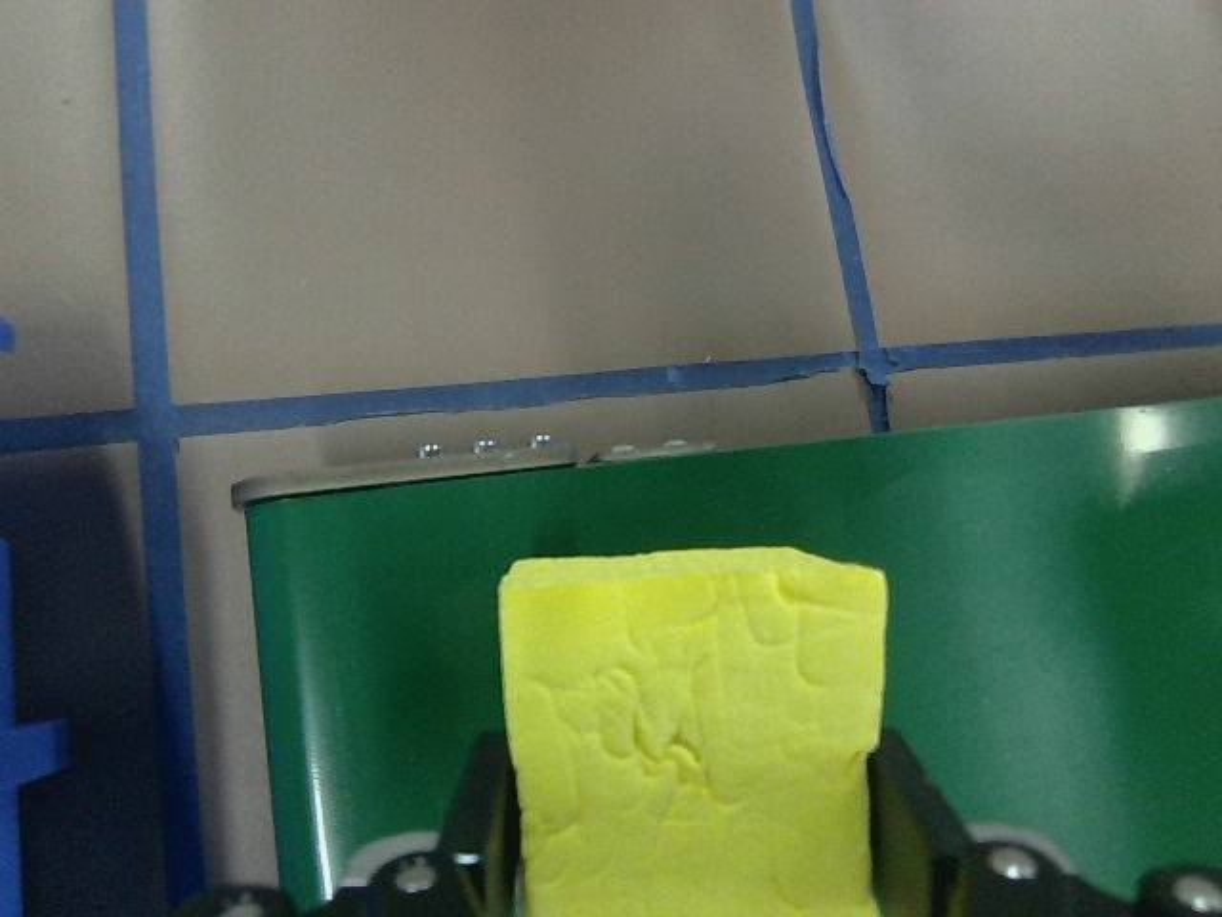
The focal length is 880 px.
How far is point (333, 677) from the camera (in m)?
0.203
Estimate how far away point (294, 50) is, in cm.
30.4
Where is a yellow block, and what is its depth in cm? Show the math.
Location: (694, 692)
Endpoints: (508, 732), (877, 732)
Size in the image = 877 - 508 = 369 px
Real size ≈ 5.8 cm
Depth = focal length × real size / size in the image = 880 × 5.8 / 369 = 13.8 cm
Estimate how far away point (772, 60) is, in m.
0.352
